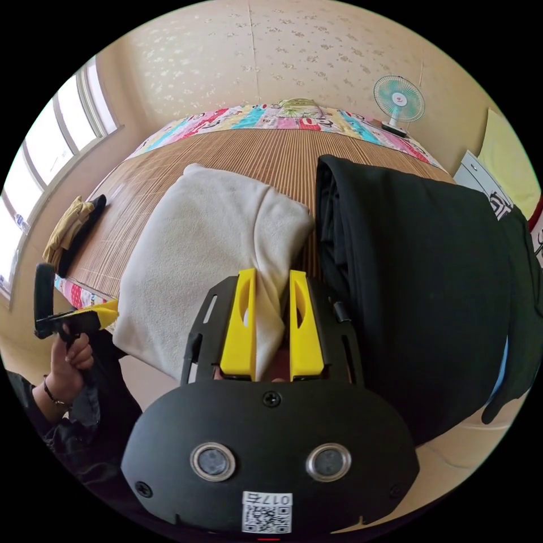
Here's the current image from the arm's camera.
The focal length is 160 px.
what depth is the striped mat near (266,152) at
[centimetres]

The z-distance from the camera to the striped mat near (266,152) is 38.4 centimetres.

